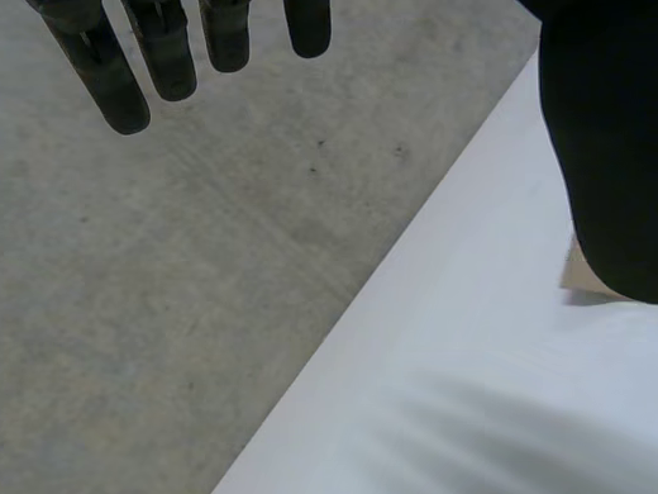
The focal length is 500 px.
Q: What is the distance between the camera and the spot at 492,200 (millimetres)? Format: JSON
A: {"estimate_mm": 528}
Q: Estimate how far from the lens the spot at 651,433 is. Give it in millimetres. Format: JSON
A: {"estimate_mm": 221}
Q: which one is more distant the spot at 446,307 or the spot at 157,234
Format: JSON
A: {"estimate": "spot at 157,234"}
